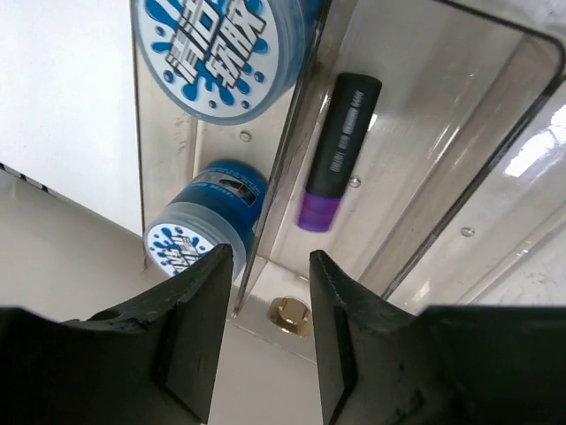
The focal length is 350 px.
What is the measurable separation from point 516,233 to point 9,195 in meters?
0.503

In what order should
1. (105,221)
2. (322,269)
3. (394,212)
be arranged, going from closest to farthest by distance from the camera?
1. (322,269)
2. (394,212)
3. (105,221)

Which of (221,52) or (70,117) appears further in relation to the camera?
(70,117)

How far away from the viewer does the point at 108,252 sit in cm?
39.2

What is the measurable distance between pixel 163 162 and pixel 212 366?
0.198m

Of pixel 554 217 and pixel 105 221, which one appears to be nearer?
pixel 554 217

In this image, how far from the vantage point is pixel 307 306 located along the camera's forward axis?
280 millimetres

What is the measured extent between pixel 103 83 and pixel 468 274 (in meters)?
0.293

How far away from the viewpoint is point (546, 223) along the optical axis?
19.9 cm

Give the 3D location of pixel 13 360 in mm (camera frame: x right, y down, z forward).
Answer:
(-29, 15, 37)

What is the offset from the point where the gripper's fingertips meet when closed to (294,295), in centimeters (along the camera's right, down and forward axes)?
(1.6, 5.0, 14.3)

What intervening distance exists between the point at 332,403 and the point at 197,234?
139 mm

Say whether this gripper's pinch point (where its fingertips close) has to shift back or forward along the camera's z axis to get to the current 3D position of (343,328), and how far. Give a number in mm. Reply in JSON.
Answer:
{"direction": "back", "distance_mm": 80}

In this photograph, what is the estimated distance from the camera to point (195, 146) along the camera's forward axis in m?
0.255

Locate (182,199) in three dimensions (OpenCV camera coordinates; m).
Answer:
(-0.064, -0.010, 0.220)

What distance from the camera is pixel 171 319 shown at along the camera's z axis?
7.5 cm

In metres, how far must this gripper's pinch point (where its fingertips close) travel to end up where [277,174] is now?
0.060

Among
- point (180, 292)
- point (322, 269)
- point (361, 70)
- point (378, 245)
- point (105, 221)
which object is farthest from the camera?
point (105, 221)

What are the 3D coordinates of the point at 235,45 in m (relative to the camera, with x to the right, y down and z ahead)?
(-0.017, -0.061, 0.125)

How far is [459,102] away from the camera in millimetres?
176

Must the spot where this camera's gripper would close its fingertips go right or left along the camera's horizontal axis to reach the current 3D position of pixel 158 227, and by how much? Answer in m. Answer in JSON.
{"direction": "left", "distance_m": 0.069}

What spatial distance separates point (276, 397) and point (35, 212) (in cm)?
34.0

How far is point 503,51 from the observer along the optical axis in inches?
6.17

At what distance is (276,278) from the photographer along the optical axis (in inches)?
11.63

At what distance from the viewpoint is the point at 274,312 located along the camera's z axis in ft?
0.900

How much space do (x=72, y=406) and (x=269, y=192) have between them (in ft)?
0.505

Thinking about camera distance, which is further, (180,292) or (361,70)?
(361,70)
